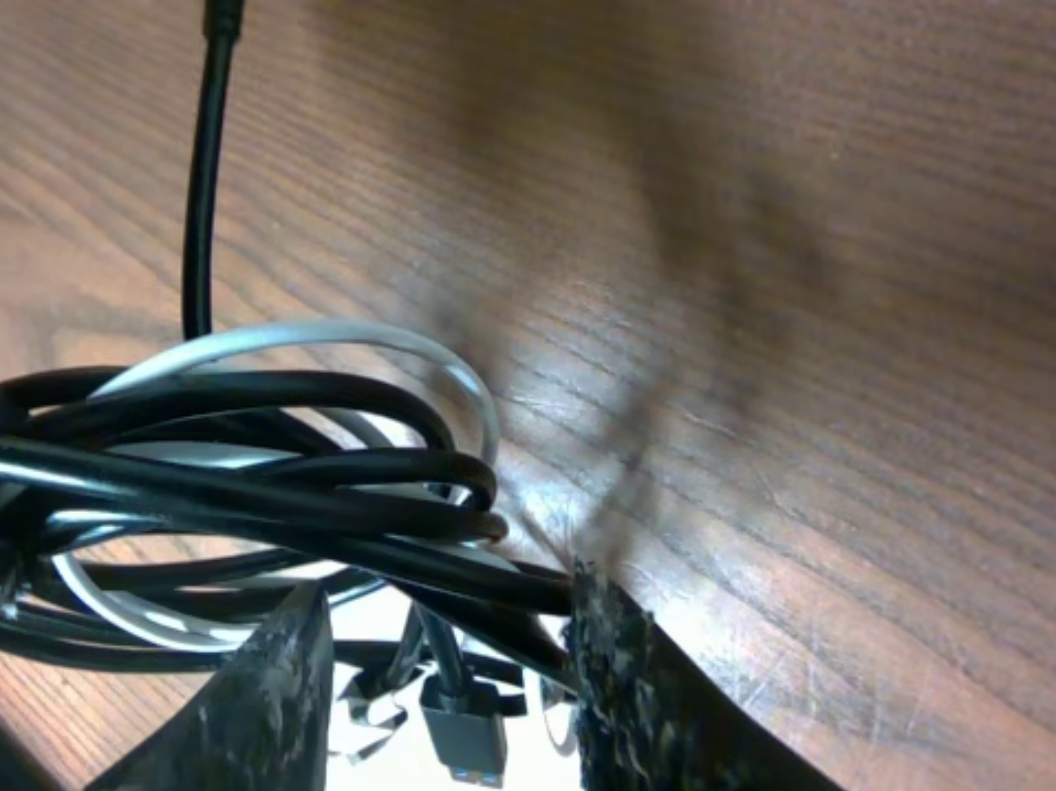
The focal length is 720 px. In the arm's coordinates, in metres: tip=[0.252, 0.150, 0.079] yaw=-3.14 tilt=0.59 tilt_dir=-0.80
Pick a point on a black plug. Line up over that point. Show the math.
Black plug: pixel (466, 734)
Where the gripper would land: (585, 530)
Error right in the image ≈ -0.008 m
Error up in the image ≈ -0.028 m
Image right, in the arm's axes = (cos(yaw), sin(yaw)) = (cos(-3.14), sin(-3.14)) = (-1.000, -0.002)
Image up, in the arm's axes = (-sin(yaw), cos(yaw)) = (0.002, -1.000)
Move = error right * image right + error up * image up = -0.008 * (-1.000, -0.002) + (-0.028) * (0.002, -1.000) = (0.008, 0.028) m
Target = tip + move = (0.252, 0.150) + (0.008, 0.028) = (0.260, 0.178) m
Length of the move = sqrt(0.008^2 + 0.028^2) = 0.029 m
Lined up before moving (within 0.02 m)? 0.029 >= 0.02, so no
